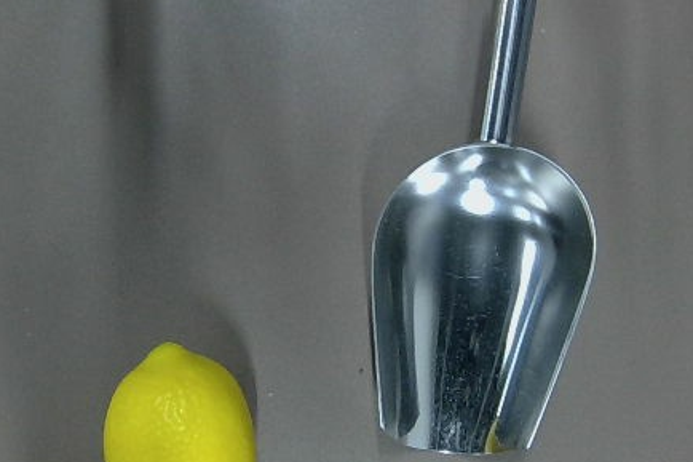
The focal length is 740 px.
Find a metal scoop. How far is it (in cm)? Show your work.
Location: (484, 246)
Edges: (421, 168), (593, 225)
Size in pixels = sqrt((593 - 421)^2 + (225 - 168)^2) = 181 px
Actual size ≈ 7.8 cm
Distance from the camera = focal length * actual size / size in pixels = 740 * 7.8 / 181 = 31.9 cm
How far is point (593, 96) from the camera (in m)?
0.36
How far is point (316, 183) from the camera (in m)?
0.36
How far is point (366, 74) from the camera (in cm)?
36.5
